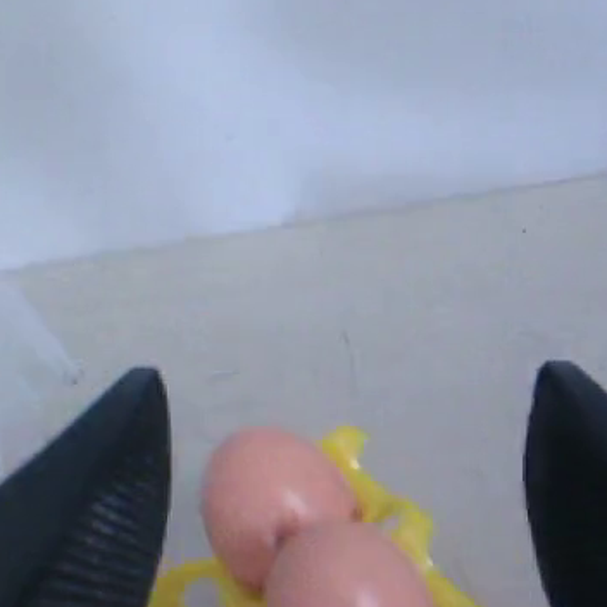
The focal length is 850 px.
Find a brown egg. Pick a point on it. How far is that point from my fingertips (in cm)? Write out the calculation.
Where the fingertips would meet: at (343, 421), depth: about 12.0 cm
Brown egg: at (271, 483), depth: about 24.5 cm
Ahead = object depth - fingertip depth = 24.5 - 12.0 = 12.5 cm
Right of the fingertips: about -2.1 cm
Down from the fingertips: about 5.1 cm
Distance = sqrt(ahead^2 + right^2 + down^2) = sqrt(12.5^2 + (-2.1)^2 + 5.1^2) = 13.7 cm
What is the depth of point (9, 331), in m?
0.459
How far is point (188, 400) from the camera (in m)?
0.415
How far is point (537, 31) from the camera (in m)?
0.378
